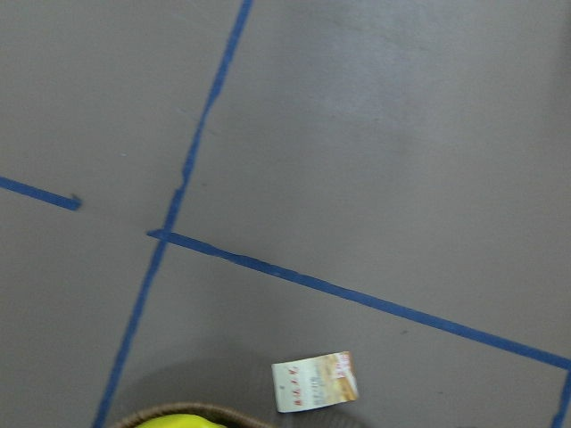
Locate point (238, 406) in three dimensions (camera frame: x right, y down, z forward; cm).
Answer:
(-4.5, 18.0, 38.3)

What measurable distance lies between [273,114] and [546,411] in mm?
374

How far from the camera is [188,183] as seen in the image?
1.295ft

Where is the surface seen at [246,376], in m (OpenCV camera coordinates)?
(-0.037, 0.153, 0.384)

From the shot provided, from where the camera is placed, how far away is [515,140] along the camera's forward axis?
1.273 ft

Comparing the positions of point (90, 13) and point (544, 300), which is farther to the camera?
point (90, 13)

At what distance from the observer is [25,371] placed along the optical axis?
391 millimetres

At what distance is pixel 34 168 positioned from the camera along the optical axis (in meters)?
0.40

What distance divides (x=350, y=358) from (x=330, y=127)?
217 millimetres

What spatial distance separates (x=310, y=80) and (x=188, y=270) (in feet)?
0.71

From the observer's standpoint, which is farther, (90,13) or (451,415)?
(90,13)

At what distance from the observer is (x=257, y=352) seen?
38.5cm

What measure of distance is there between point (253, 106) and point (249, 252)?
14.0cm

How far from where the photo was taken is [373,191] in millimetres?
389

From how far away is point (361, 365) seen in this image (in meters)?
0.38

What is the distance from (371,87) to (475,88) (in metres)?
0.10

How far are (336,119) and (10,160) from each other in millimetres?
319

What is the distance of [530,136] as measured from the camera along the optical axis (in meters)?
0.39

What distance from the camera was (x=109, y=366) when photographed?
0.39 meters

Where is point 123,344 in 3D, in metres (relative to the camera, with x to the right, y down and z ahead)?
(-0.154, 0.125, 0.389)
